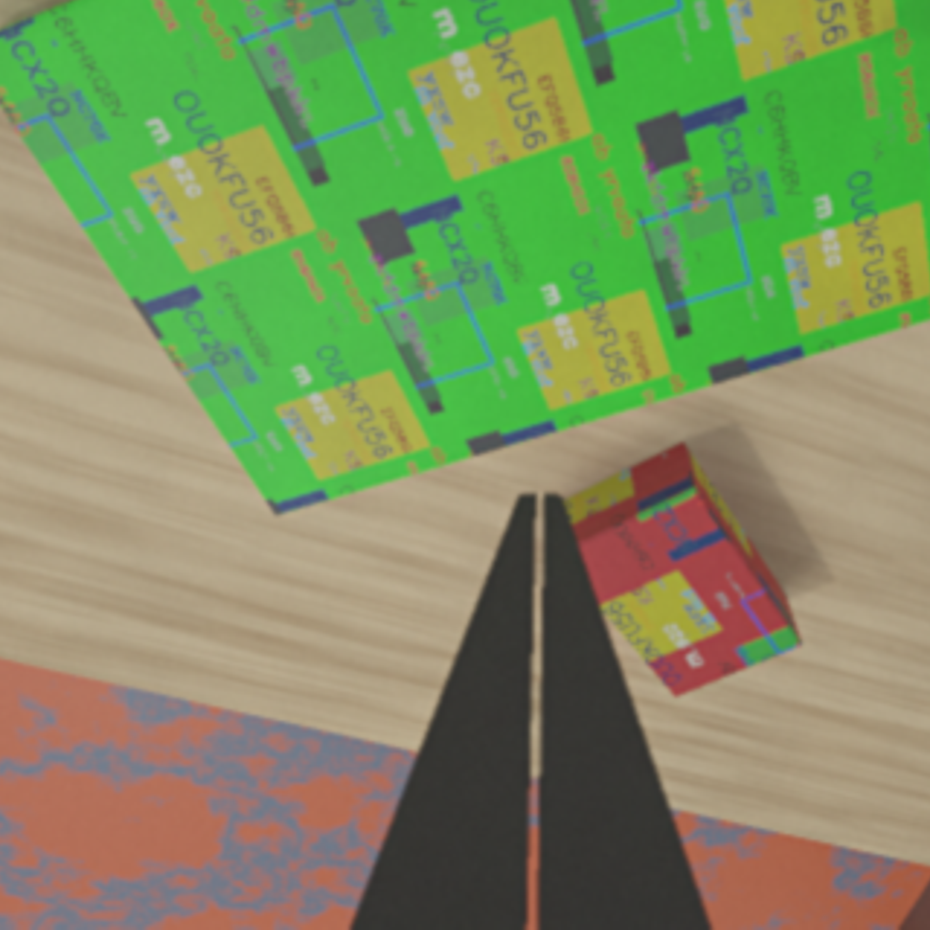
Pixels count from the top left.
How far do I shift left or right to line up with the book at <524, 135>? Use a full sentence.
The side-to-side move that centers the gripper on the book at <524, 135> is 0.5 cm to the left.
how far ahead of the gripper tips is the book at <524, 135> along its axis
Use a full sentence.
For the fingertips to be even with the book at <524, 135>, the arm must advance 10.6 cm.
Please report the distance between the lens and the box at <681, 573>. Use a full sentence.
The box at <681, 573> appears at a camera distance of 26.6 cm.
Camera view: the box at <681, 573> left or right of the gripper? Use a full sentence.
Relative to the gripper, the box at <681, 573> is on the right.
